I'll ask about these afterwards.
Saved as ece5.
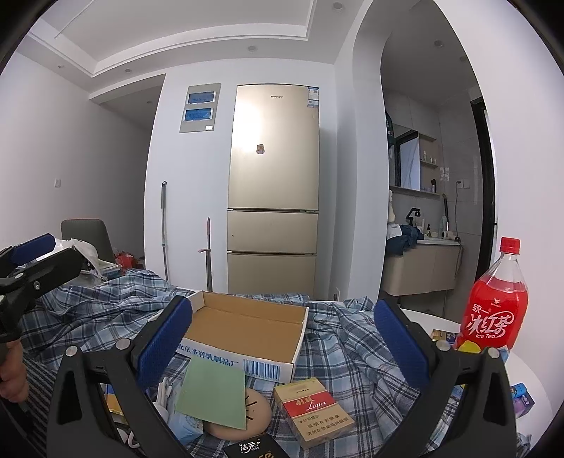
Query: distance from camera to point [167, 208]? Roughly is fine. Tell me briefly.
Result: The scene depth at point [167, 208] is 1696 mm.
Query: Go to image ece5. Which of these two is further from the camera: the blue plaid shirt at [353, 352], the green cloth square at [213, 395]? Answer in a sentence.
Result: Of the blue plaid shirt at [353, 352] and the green cloth square at [213, 395], the one sitting further away is the blue plaid shirt.
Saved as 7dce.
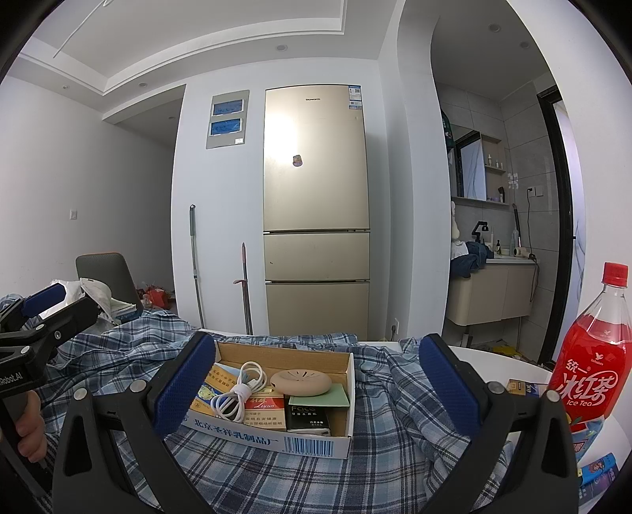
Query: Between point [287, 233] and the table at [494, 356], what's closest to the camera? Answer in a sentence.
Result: Of point [287, 233] and the table at [494, 356], nearest the camera position is the table at [494, 356].
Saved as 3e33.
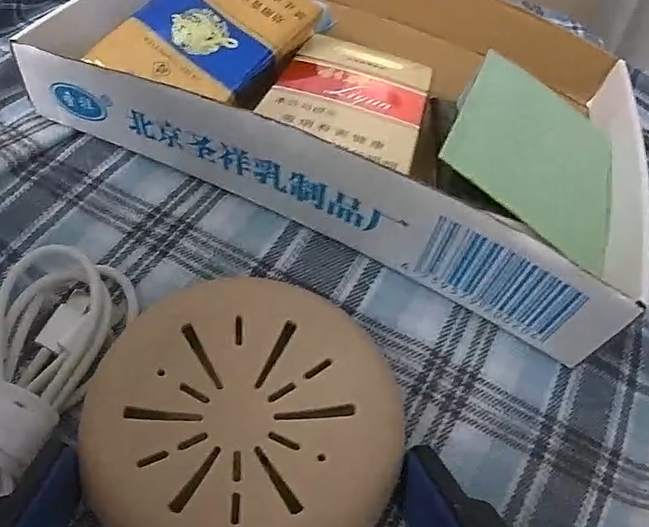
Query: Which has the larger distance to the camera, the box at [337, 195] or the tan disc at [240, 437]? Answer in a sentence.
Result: Of the pair the box at [337, 195] and the tan disc at [240, 437], the one farther out is the box.
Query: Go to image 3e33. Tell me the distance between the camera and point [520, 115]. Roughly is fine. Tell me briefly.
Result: In camera coordinates, point [520, 115] has a depth of 175 mm.
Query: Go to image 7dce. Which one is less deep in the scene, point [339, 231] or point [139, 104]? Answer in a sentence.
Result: The nearer to the camera, of point [339, 231] and point [139, 104], is point [339, 231].
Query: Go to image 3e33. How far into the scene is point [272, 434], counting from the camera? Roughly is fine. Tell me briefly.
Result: In camera coordinates, point [272, 434] has a depth of 107 mm.
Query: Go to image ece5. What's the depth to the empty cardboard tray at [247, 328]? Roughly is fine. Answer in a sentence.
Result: Relative to the camera, the empty cardboard tray at [247, 328] sits at a depth of 385 mm.
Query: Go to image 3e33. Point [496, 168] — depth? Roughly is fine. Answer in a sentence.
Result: The estimated depth of point [496, 168] from the camera is 153 mm.
